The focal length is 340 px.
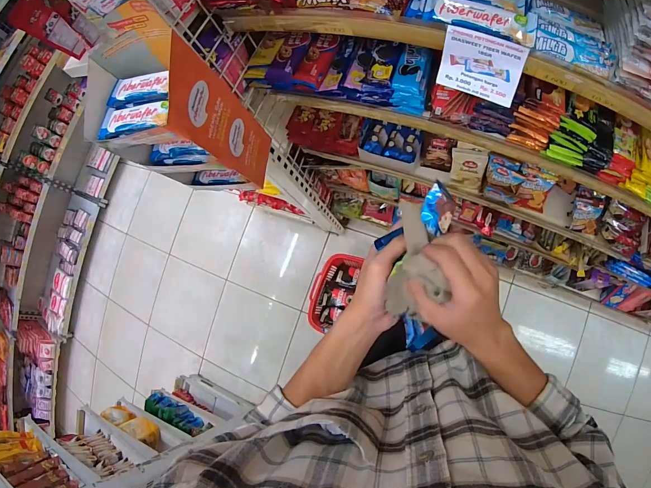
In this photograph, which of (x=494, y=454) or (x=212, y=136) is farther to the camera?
(x=212, y=136)

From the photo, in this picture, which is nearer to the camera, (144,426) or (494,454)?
(494,454)

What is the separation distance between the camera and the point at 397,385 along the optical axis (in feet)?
1.288

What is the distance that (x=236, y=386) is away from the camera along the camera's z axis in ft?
4.176

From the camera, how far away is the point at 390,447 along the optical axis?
26.4 cm

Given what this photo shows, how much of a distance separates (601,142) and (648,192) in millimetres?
144

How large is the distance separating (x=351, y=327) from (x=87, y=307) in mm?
1747

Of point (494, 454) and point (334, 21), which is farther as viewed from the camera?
point (334, 21)

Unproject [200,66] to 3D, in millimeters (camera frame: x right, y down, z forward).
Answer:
(-154, -212, 351)

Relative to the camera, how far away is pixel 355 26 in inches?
14.77

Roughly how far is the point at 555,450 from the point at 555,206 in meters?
0.614

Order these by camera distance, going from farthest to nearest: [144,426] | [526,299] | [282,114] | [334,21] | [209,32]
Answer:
[526,299]
[144,426]
[282,114]
[209,32]
[334,21]

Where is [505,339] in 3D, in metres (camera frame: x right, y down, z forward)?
(0.188, 0.099, 0.315)

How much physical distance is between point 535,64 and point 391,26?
0.177 meters

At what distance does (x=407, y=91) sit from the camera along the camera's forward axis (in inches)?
19.06

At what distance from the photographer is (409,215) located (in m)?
0.331

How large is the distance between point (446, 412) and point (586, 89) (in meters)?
0.398

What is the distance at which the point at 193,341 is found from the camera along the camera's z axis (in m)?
1.408

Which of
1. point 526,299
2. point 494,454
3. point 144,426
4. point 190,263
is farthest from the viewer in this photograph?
point 190,263

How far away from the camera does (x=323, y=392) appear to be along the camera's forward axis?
364 mm

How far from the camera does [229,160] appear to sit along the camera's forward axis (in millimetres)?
463

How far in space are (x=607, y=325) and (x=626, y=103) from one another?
1183mm

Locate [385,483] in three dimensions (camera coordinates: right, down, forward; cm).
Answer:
(4.0, 18.0, 20.9)
